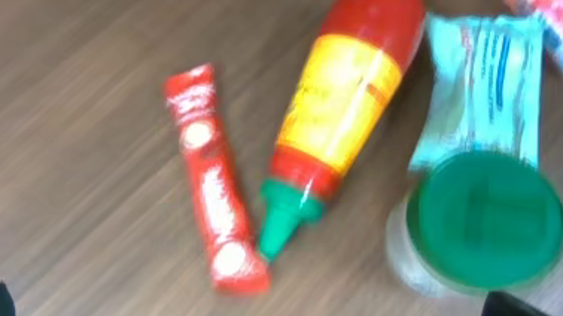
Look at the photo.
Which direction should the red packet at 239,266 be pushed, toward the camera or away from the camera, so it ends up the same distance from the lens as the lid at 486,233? toward the camera
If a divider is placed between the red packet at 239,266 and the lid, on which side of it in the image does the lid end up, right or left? right
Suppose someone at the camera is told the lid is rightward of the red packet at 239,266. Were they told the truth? yes
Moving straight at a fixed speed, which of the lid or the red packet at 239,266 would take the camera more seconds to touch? the red packet
